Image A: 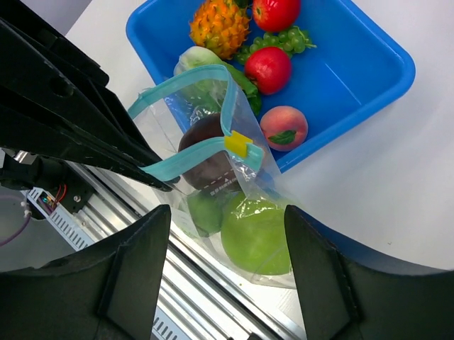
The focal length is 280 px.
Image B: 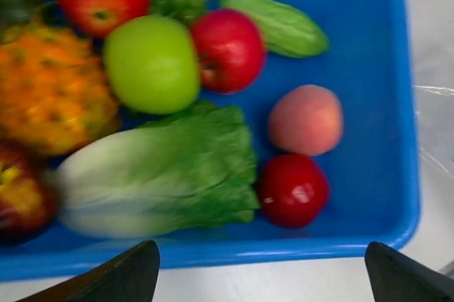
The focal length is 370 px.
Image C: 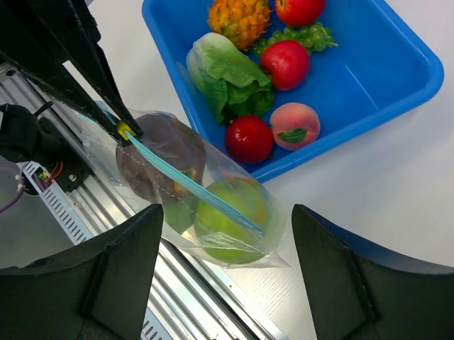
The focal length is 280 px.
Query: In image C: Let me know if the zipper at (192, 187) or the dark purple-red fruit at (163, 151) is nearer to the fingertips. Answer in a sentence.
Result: Of the zipper at (192, 187) and the dark purple-red fruit at (163, 151), the one the claw is nearest to is the zipper.
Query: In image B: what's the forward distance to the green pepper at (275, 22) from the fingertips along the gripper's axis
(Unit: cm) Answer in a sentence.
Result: The forward offset of the green pepper at (275, 22) from the gripper's fingertips along the gripper's axis is 31 centimeters.
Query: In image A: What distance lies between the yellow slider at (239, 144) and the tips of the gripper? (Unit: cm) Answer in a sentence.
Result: The straight-line distance between the gripper tips and the yellow slider at (239, 144) is 4 centimeters.
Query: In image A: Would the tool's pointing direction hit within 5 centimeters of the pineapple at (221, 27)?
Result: No
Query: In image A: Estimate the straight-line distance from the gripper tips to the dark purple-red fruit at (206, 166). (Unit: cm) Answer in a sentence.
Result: The Euclidean distance from the gripper fingertips to the dark purple-red fruit at (206, 166) is 3 centimeters.
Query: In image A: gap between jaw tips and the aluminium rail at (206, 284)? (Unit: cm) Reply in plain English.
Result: Straight-line range from the fingertips to the aluminium rail at (206, 284): 38 centimeters.
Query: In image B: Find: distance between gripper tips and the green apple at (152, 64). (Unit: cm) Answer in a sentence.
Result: The separation between the fingertips and the green apple at (152, 64) measures 21 centimeters.
